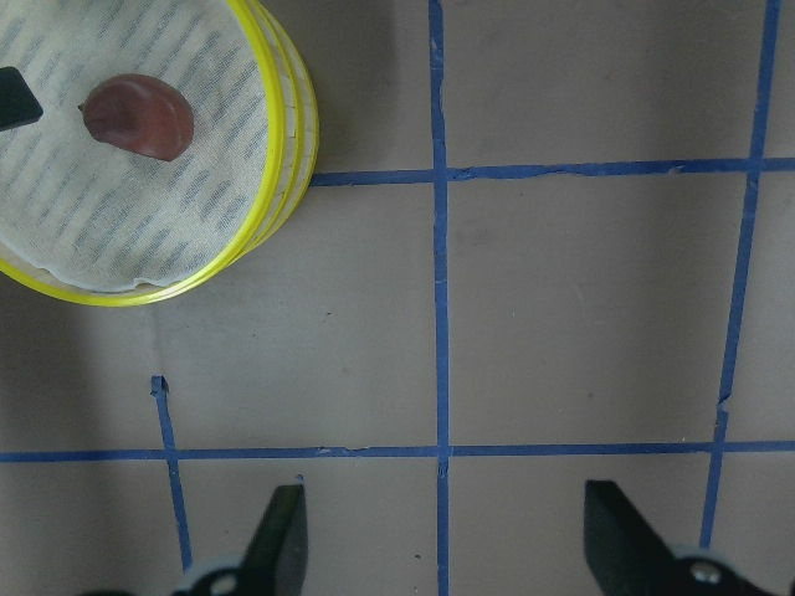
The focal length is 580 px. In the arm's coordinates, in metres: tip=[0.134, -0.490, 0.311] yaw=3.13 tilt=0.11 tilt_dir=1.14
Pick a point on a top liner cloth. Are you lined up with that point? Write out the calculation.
Top liner cloth: pixel (108, 217)
Going straight down, the gripper lands at: (432, 289)
Error right in the image ≈ -0.208 m
Error up in the image ≈ 0.068 m
Image right, in the arm's axes = (cos(yaw), sin(yaw)) = (cos(3.13), sin(3.13)) = (-1.000, 0.012)
Image up, in the arm's axes = (-sin(yaw), cos(yaw)) = (-0.012, -1.000)
Move = error right * image right + error up * image up = -0.208 * (-1.000, 0.012) + 0.068 * (-0.012, -1.000) = (0.207, -0.070) m
Goal = tip + move = (0.134, -0.490) + (0.207, -0.070) = (0.341, -0.560) m
Distance to move = sqrt(0.207^2 + (-0.070)^2) = 0.219 m
Lined up (within 0.02 m)? 0.219 >= 0.02, so no
